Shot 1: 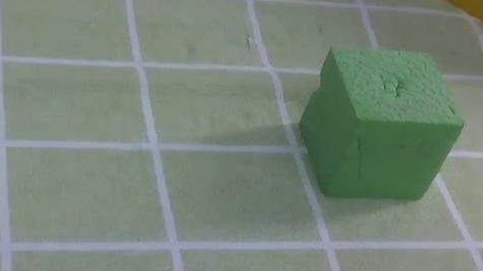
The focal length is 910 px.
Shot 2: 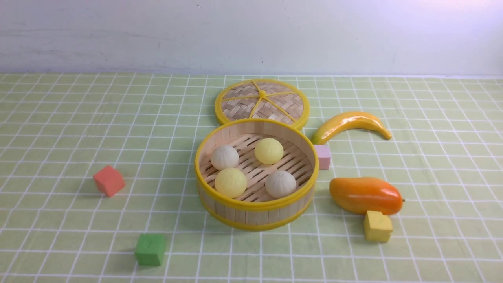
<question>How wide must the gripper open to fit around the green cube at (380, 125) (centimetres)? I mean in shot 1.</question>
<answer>Approx. 5.1cm</answer>
